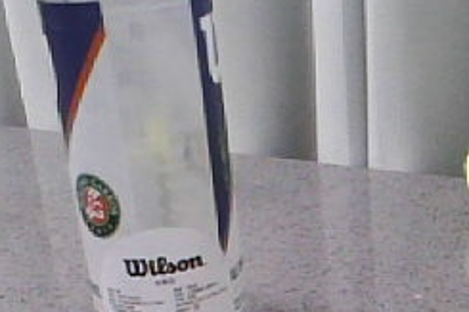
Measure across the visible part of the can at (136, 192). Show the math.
True size ~ 6.8 cm
Opposite edges: (76, 201), (229, 180)
Size in pixels = sqrt((229 - 76)**2 + (201 - 180)**2) = 154 px
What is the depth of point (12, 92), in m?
1.001
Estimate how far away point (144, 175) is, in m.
0.394
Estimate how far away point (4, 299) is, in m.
0.610
